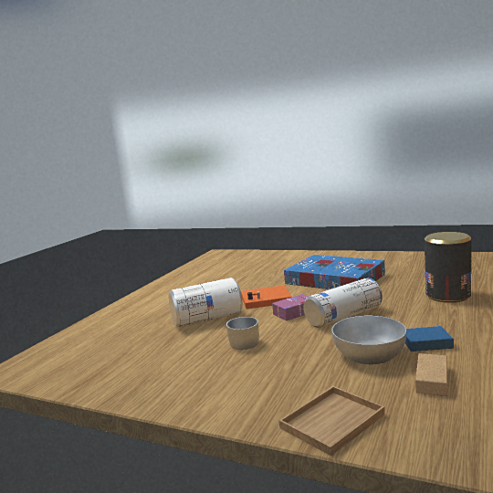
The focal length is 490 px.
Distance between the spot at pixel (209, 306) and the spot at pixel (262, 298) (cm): 12.2 cm
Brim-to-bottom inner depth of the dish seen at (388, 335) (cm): 3.3 cm
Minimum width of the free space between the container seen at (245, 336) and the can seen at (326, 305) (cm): 9.1 cm
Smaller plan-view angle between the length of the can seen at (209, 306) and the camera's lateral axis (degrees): 21°
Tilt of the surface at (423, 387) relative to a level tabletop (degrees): 90°
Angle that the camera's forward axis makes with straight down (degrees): 77°
